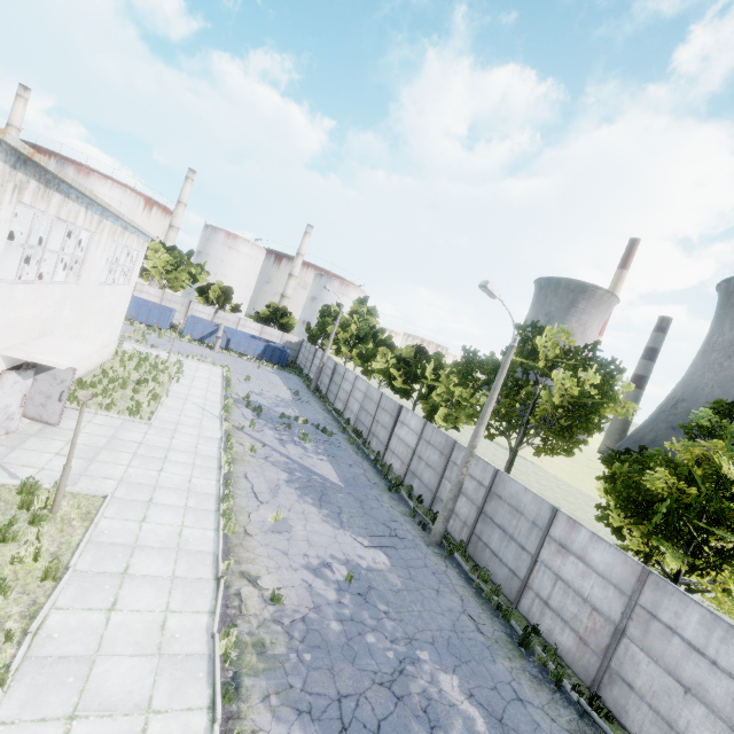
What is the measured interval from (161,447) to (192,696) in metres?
9.89

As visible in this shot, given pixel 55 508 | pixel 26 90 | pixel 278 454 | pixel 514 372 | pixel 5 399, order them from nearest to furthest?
1. pixel 55 508
2. pixel 5 399
3. pixel 278 454
4. pixel 514 372
5. pixel 26 90

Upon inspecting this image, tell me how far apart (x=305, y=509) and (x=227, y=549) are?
397 centimetres

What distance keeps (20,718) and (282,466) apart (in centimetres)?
1168

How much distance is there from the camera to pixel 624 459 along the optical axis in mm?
15336

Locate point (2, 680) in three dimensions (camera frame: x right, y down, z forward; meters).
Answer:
(-5.56, 4.79, 5.60)

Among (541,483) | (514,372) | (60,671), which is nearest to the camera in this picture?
(60,671)

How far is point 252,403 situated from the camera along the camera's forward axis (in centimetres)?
2514

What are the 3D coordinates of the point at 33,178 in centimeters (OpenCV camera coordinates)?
(-821, -465, 904)

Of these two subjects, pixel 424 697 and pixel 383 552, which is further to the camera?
pixel 383 552

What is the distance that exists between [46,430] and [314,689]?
12.2 meters

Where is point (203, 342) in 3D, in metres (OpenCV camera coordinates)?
(-17.98, -2.71, 40.38)

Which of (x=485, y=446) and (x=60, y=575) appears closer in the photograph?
(x=60, y=575)

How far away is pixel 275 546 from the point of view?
1108cm

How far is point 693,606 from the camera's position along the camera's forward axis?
8648mm

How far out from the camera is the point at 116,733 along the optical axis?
5.48 meters

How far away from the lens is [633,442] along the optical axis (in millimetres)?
77250

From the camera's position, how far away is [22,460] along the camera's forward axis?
35.1 feet

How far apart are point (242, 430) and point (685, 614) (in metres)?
17.9

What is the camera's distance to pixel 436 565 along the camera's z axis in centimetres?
1330

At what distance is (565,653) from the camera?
35.2 feet

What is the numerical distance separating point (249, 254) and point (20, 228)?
57.5m

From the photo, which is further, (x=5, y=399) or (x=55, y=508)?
(x=5, y=399)
